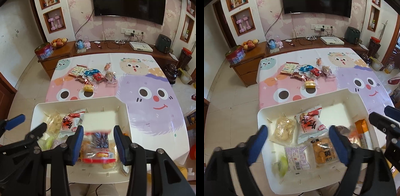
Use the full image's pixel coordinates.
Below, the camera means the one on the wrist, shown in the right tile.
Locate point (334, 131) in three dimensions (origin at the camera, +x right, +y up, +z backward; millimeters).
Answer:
(35, -36, -92)

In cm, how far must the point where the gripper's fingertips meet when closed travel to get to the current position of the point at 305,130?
12.2

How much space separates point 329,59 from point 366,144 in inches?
18.01

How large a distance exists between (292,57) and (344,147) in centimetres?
52.7

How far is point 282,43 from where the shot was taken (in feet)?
3.731

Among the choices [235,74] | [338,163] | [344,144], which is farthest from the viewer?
[235,74]

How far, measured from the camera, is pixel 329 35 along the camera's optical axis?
130.9 cm

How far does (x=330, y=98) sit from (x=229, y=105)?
1.453 m

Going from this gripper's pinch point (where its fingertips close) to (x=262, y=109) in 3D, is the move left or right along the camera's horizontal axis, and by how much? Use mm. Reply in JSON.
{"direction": "left", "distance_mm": 103}

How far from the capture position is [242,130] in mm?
907

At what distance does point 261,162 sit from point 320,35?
1.973 meters

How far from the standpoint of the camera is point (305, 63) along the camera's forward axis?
465mm

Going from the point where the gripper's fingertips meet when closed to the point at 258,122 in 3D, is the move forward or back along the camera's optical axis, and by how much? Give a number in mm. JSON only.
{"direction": "forward", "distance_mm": 94}

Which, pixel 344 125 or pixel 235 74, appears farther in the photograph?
pixel 235 74

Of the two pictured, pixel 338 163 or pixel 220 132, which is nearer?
pixel 338 163

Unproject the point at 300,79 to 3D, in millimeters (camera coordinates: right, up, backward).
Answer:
(-5, 82, -402)

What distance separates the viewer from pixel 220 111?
1.044 m

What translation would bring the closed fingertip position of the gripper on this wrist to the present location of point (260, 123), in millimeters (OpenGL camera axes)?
(-108, -28, -102)

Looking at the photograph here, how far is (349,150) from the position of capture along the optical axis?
61 mm

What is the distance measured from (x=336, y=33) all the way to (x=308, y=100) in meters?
1.678

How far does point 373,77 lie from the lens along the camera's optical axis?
1.367 ft

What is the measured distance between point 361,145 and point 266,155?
0.288 meters

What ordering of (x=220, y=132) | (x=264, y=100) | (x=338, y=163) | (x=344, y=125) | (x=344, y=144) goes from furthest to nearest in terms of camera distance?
(x=220, y=132)
(x=264, y=100)
(x=344, y=125)
(x=338, y=163)
(x=344, y=144)

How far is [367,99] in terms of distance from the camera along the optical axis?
346 millimetres

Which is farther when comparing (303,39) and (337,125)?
(303,39)

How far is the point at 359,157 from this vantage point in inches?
2.06

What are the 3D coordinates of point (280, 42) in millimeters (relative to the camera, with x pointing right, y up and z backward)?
(-297, 802, -1128)
